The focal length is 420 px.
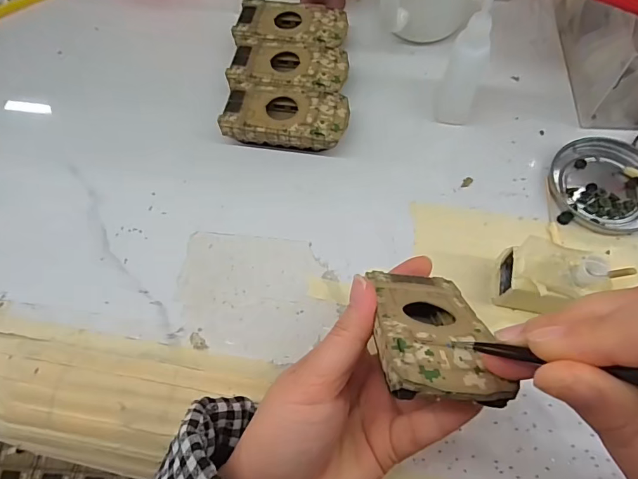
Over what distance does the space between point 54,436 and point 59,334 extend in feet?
0.211

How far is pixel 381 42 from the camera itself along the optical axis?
0.392 m

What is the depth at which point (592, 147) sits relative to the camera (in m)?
0.329

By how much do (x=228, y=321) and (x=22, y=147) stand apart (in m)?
0.365

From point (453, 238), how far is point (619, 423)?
19.5 centimetres

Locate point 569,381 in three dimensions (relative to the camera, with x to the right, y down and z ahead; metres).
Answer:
(0.068, 0.039, 0.114)

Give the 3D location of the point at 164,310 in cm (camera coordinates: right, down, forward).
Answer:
(-10.6, 4.9, 29.0)

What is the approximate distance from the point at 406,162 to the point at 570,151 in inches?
4.97

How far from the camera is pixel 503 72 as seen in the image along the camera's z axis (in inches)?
14.71

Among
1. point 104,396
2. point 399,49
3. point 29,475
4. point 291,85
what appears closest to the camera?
point 104,396

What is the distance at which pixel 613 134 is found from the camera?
0.332 m

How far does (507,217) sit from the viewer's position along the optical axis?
1.009ft

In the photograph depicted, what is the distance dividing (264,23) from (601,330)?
0.364 metres

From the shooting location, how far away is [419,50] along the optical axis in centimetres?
38.7

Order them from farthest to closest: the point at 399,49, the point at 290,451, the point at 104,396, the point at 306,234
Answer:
1. the point at 399,49
2. the point at 306,234
3. the point at 104,396
4. the point at 290,451

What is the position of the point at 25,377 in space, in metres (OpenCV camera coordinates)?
(-0.186, 0.088, 0.265)

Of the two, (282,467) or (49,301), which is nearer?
(282,467)

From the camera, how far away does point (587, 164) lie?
0.325 m

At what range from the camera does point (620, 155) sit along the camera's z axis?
12.77 inches

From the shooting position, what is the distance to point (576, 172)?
322mm

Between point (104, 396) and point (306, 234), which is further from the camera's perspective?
point (306, 234)

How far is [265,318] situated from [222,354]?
0.036 m

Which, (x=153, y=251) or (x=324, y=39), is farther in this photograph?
(x=324, y=39)
